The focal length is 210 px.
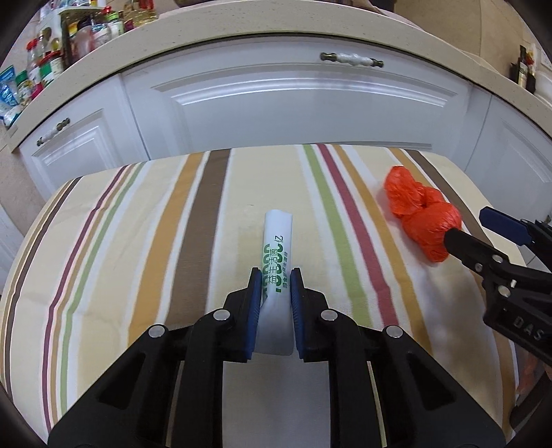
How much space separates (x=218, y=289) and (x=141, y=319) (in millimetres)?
65

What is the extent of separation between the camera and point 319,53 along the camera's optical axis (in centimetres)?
25.7

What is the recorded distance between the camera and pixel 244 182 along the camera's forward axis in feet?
0.71

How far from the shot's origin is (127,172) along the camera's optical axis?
258mm

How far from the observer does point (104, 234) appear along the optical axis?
6.92 inches

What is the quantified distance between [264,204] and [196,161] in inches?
5.09

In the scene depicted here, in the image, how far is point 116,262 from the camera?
153 mm

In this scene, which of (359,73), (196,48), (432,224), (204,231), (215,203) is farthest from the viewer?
(359,73)

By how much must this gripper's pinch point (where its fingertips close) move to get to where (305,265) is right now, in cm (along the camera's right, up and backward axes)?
(2.0, 0.4, -1.9)

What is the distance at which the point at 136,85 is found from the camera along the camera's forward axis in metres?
0.24

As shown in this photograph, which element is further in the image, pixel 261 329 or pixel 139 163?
pixel 139 163

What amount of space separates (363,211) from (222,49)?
0.30 meters

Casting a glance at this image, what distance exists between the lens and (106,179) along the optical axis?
0.25 meters

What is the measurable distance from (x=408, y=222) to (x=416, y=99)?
38.0 centimetres

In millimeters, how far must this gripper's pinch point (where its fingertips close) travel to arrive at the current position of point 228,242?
56

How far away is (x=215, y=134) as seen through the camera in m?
0.35

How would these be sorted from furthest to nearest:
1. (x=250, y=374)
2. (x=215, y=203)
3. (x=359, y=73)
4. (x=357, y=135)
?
(x=357, y=135)
(x=359, y=73)
(x=215, y=203)
(x=250, y=374)

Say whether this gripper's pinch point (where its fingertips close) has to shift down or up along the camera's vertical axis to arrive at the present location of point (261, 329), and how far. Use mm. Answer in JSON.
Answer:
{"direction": "down", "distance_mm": 21}

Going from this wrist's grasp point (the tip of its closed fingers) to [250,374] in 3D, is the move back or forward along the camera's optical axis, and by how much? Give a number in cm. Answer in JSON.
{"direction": "back", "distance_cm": 3.0}

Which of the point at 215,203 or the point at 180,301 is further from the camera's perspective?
the point at 215,203

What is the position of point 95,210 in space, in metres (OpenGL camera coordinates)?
(-0.239, 0.016, -0.204)

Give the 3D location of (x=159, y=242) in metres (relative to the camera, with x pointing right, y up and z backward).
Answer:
(-0.104, -0.018, -0.168)

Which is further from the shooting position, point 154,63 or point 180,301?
point 154,63

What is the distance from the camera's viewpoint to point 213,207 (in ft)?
0.64

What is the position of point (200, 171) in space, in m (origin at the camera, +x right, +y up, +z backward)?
(-0.091, 0.061, -0.237)

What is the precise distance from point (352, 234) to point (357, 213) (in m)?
0.03

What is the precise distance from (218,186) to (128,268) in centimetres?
12.2
